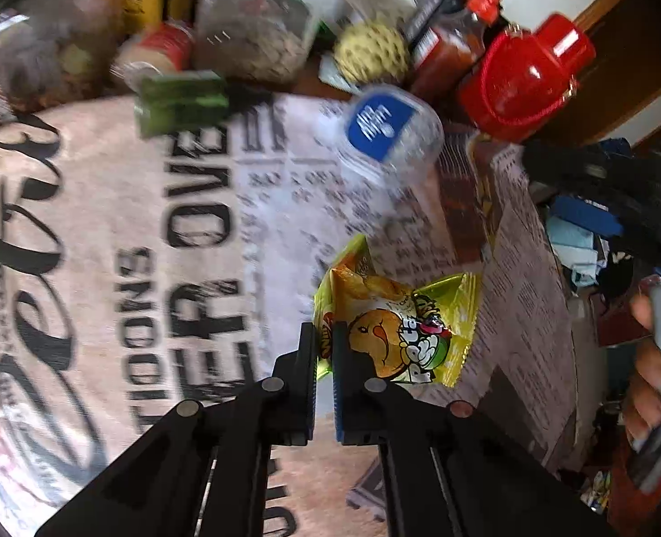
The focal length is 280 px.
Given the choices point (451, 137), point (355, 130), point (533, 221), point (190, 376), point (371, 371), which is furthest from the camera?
point (533, 221)

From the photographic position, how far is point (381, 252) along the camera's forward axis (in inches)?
6.74

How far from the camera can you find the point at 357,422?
69 millimetres

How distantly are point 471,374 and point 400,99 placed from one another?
0.204 m

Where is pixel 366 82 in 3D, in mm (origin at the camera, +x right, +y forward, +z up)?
(32, 199, 161)

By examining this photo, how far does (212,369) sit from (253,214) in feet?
0.276

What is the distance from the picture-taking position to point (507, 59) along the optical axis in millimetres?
170

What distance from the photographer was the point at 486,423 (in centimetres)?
5.9

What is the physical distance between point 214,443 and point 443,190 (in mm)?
229

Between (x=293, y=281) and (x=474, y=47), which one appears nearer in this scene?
(x=293, y=281)

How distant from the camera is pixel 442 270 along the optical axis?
18.7 cm

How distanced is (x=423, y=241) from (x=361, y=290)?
0.084 metres

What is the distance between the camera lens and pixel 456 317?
0.126 m

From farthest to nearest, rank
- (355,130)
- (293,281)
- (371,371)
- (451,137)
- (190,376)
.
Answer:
(451,137) > (355,130) > (293,281) > (190,376) > (371,371)

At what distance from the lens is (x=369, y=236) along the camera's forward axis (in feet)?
0.559

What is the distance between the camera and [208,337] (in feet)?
0.397

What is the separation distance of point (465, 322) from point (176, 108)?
0.193 m

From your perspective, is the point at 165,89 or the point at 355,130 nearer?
the point at 165,89

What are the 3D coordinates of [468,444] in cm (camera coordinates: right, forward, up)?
(3.6, 5.4, -4.5)

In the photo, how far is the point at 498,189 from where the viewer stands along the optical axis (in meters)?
0.251

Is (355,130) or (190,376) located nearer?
(190,376)

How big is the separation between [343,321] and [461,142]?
235mm

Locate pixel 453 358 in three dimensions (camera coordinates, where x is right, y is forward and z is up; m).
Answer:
(0.062, 0.124, -0.045)
